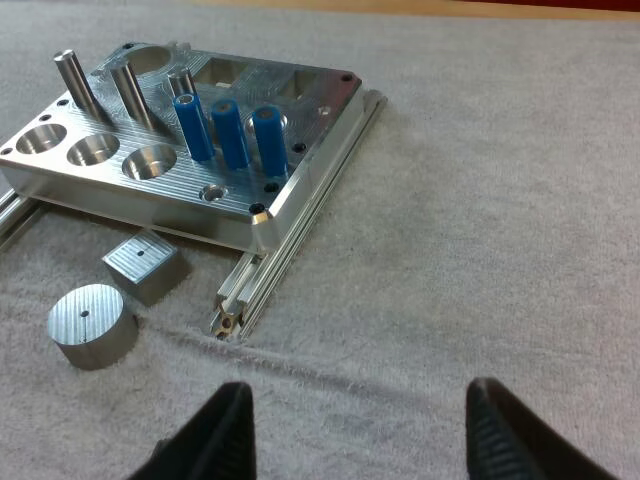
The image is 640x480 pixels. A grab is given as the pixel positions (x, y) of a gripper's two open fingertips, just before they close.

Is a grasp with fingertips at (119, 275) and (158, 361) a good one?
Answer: No

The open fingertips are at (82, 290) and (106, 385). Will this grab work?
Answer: Yes

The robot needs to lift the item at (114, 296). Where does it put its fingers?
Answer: [[37, 371], [163, 323]]

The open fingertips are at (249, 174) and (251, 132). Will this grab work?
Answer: No

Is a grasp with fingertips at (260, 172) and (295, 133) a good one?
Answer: Yes

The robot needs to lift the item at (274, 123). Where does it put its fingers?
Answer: [[244, 177], [304, 128]]

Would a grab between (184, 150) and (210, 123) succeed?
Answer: Yes

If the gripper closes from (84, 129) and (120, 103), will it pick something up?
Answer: No

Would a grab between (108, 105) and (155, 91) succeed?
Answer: Yes

